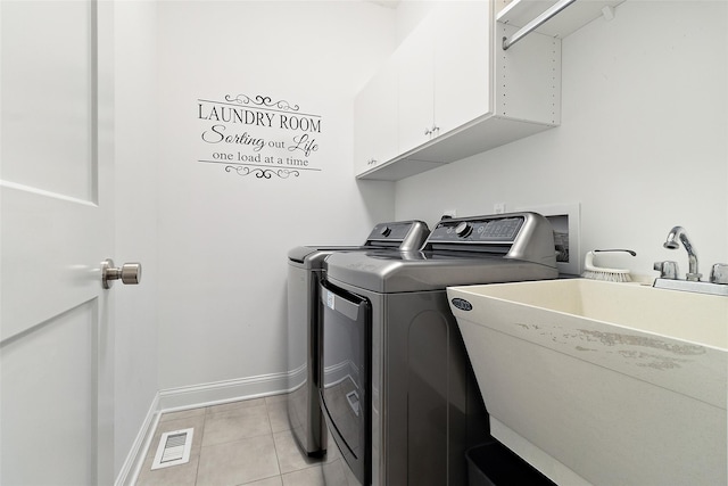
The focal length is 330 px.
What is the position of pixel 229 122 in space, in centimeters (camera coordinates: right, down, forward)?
(-92, -82, 222)

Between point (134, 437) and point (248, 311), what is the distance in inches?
35.7

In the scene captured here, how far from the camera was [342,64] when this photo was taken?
2.52 meters

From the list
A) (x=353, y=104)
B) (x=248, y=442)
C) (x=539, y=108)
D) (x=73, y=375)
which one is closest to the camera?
(x=73, y=375)

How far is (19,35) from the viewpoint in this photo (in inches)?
18.3

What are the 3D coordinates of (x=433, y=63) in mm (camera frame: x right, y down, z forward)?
(333, -855, 1550)

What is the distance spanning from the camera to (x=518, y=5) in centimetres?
113

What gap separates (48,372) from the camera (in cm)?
52

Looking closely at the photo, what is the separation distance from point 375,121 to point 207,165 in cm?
116

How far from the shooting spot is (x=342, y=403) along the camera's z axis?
46.3 inches

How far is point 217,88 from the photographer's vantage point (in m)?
2.20

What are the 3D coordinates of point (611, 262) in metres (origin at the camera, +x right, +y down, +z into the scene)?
(0.89, 0.07, 1.18)

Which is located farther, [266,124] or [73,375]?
[266,124]

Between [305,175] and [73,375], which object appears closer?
[73,375]

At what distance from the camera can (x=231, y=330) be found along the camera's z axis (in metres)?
2.24

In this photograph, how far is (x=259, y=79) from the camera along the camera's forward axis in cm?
230

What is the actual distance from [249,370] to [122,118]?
5.53 ft

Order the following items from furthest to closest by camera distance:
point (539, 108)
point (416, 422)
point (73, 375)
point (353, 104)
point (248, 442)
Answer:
1. point (353, 104)
2. point (248, 442)
3. point (539, 108)
4. point (416, 422)
5. point (73, 375)

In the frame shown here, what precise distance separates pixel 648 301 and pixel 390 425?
0.79 metres

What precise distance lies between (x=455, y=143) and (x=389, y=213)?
1.12 m

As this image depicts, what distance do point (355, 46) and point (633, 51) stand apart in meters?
1.96

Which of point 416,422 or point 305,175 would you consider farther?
point 305,175

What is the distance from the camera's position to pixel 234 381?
2.23 meters
